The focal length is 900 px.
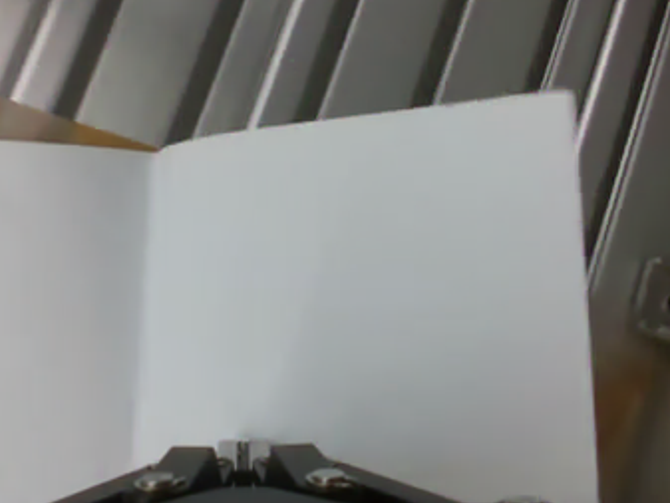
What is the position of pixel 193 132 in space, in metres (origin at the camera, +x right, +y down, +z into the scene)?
(-0.049, -0.042, 0.310)

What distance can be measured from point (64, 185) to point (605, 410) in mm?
212

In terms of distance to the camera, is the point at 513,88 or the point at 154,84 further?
the point at 513,88

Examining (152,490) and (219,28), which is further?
(219,28)

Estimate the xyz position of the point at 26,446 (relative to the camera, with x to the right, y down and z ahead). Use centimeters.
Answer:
(-9.9, 6.3, 28.6)

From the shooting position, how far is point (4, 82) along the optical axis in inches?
11.54

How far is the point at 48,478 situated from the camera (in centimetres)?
28.7

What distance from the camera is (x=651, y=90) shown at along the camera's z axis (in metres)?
0.359

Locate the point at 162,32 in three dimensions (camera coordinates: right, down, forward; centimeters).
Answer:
(-6.1, -7.7, 30.9)

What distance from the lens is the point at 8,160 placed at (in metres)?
0.290

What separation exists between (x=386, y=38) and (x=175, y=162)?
0.092 metres

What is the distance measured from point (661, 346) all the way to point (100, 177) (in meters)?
0.216

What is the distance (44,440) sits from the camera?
0.942 feet

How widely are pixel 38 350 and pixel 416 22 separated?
0.588ft

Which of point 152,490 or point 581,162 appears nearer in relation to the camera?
point 152,490

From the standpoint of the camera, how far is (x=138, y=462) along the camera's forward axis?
0.294 meters

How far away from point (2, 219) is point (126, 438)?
83 mm

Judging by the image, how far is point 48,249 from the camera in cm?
29.1

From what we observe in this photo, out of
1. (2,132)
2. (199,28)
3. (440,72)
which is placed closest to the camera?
(2,132)

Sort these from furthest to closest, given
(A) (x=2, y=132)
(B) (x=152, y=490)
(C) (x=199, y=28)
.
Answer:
(C) (x=199, y=28)
(A) (x=2, y=132)
(B) (x=152, y=490)

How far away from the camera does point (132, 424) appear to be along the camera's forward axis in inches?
11.63

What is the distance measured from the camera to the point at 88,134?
29.7cm

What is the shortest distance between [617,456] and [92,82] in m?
0.232
